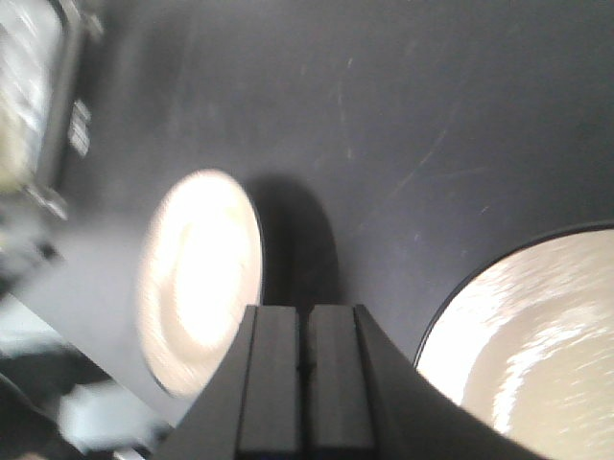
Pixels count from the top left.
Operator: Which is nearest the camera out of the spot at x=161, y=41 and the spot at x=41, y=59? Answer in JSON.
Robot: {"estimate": "spot at x=161, y=41"}
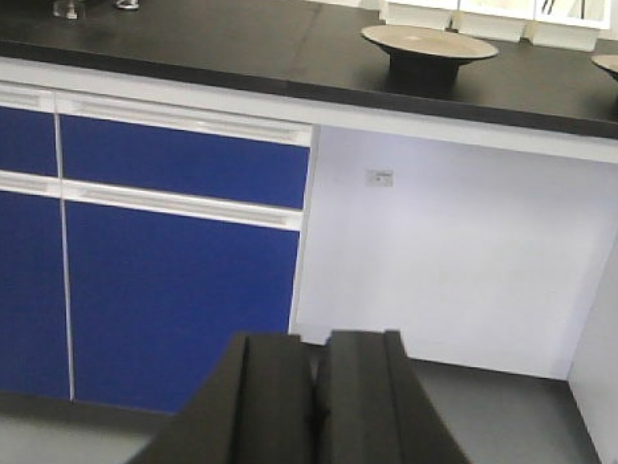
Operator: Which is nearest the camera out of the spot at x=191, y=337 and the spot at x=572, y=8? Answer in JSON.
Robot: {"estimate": "spot at x=191, y=337"}
